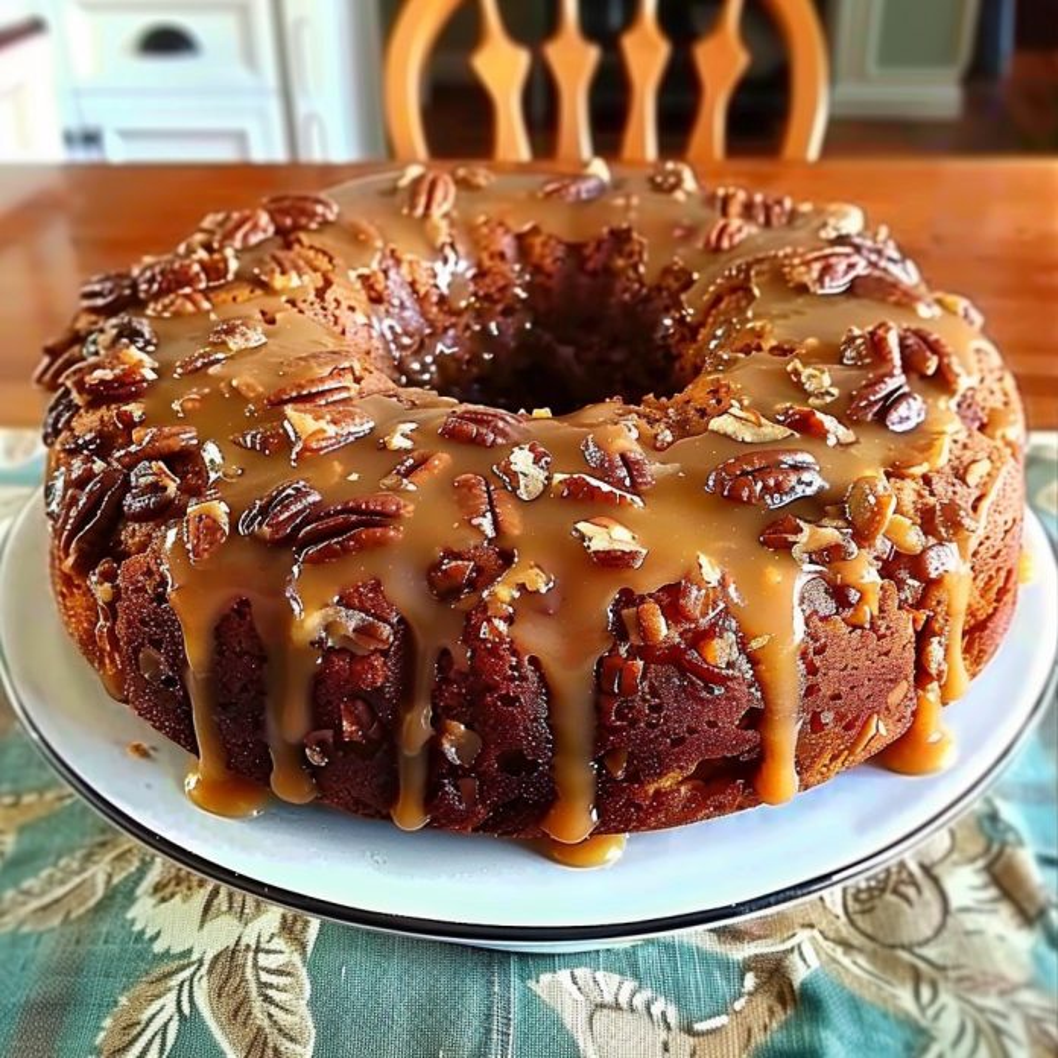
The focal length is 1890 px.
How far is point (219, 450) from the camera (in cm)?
49.2
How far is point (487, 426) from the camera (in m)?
0.490
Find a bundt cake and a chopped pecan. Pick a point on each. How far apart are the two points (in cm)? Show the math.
Bundt cake: pixel (532, 497), depth ≈ 47.1 cm
Chopped pecan: pixel (766, 478), depth ≈ 47.3 cm
Difference in the image plane ≈ 5.9 cm
Depth difference = 47.3 − 47.1 = 0.2 cm
Total distance = √(difference in the image plane² + depth difference²) = √(5.9² + 0.2²) = 5.9 cm
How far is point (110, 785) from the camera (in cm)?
48.8
